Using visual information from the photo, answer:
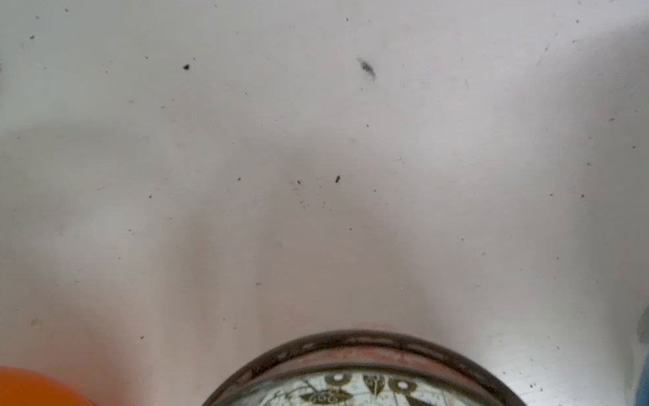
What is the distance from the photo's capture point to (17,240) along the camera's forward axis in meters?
0.195

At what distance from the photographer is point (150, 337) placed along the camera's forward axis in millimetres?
189

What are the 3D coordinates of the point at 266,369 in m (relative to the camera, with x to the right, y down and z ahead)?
(-0.013, 0.037, 0.108)

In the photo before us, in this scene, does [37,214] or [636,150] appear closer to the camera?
[636,150]

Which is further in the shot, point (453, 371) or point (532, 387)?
point (532, 387)

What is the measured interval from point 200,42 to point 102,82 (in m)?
0.042

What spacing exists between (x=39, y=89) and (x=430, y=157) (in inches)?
6.14

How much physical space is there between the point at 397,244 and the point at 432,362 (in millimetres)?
68

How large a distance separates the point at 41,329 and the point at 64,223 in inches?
1.68

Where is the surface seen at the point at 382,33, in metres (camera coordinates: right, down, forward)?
(0.022, -0.060, 0.161)

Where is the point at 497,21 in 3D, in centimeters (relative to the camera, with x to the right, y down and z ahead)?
(6.4, -6.3, 15.4)

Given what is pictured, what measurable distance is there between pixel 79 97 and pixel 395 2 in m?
0.128

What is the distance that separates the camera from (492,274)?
16.1 cm

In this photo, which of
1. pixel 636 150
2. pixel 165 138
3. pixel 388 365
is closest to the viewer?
pixel 388 365

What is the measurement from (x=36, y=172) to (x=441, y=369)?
0.174m

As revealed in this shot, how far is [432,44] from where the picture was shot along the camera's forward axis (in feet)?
0.520

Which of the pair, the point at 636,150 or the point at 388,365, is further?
the point at 636,150

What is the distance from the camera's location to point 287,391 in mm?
102

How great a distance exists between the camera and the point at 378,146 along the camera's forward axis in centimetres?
16.6

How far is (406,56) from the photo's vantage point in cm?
16.1

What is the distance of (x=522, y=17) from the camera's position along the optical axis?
0.152 meters

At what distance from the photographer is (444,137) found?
6.33 inches

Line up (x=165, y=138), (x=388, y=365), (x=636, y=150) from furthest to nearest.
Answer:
(x=165, y=138) → (x=636, y=150) → (x=388, y=365)
